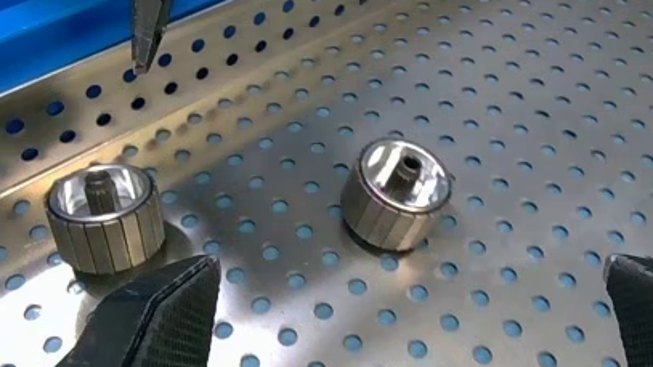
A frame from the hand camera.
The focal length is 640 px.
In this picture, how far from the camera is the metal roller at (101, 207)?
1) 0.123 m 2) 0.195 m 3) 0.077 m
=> 2) 0.195 m
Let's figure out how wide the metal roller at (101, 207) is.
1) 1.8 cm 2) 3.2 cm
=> 2) 3.2 cm
